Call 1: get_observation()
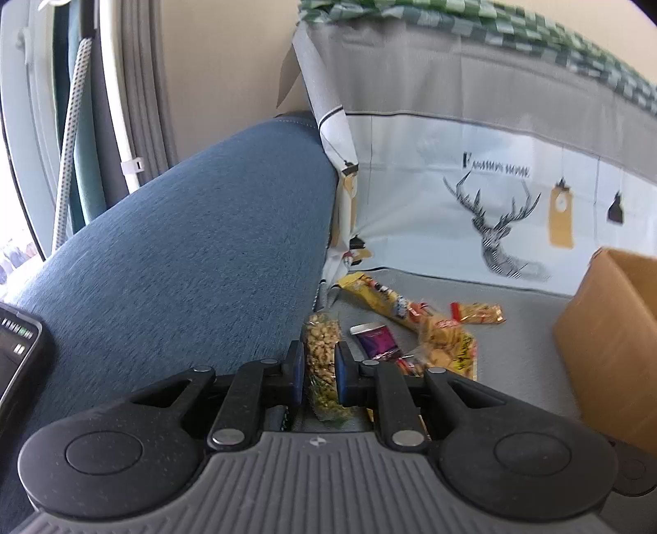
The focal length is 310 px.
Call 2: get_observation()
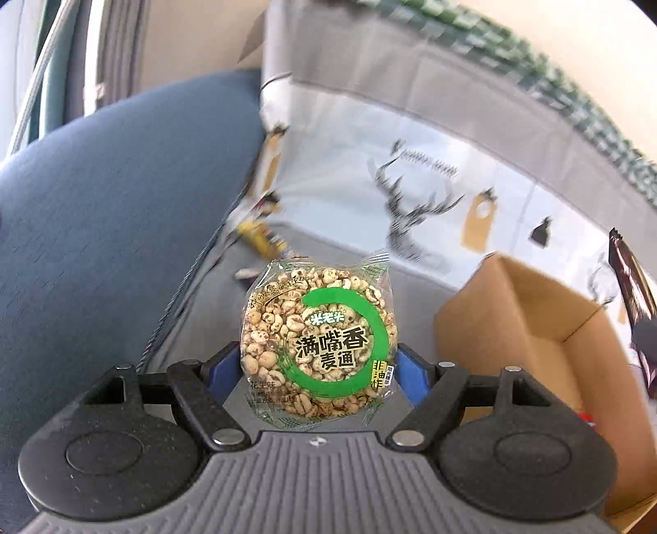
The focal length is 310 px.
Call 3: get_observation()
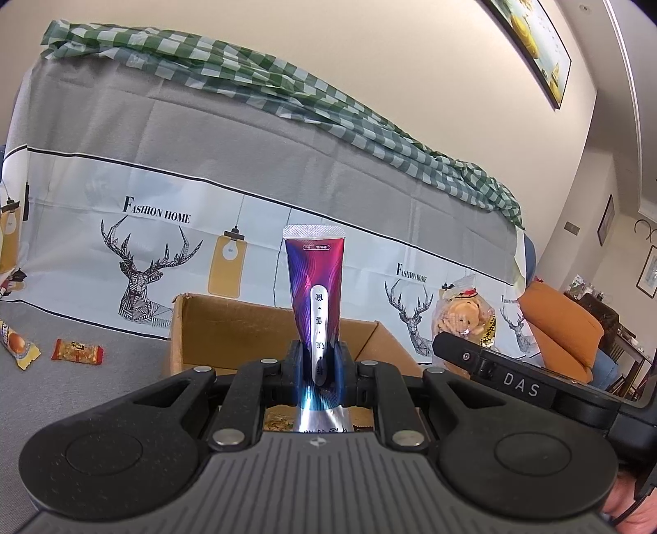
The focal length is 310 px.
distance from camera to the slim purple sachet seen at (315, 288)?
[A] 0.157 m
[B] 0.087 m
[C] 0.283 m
A

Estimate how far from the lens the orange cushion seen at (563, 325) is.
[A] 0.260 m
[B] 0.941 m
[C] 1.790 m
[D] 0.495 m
B

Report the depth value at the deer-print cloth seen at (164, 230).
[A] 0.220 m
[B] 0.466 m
B

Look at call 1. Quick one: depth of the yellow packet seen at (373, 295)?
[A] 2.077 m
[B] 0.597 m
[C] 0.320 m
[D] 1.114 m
C

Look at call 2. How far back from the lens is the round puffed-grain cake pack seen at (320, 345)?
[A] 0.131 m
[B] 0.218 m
A

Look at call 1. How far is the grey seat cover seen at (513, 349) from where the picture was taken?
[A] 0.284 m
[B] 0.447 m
A

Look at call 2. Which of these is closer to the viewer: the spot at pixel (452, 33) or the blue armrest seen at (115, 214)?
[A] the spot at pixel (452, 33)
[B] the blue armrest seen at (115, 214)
B

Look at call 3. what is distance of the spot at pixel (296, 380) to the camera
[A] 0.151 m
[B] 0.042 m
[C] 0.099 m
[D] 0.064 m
C

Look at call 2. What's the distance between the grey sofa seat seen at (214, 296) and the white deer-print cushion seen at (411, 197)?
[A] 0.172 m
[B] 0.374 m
B

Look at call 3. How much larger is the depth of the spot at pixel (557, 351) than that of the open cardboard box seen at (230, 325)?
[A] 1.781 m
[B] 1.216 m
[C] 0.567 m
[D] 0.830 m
C

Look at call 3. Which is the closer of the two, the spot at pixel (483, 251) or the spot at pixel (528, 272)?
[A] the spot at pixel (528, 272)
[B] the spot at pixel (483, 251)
B

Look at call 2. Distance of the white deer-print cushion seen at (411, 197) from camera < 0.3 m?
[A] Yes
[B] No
B

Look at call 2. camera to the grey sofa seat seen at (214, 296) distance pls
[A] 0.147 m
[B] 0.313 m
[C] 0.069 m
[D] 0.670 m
B

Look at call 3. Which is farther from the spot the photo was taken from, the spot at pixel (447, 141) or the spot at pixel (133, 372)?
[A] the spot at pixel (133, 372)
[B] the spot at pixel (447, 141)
B

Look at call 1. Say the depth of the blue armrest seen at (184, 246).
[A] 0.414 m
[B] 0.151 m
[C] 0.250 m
B

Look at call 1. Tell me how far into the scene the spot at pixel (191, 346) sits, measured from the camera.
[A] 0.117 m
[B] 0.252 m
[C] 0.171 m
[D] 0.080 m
A

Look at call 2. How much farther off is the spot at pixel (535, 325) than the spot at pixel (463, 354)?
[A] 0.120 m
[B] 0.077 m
B

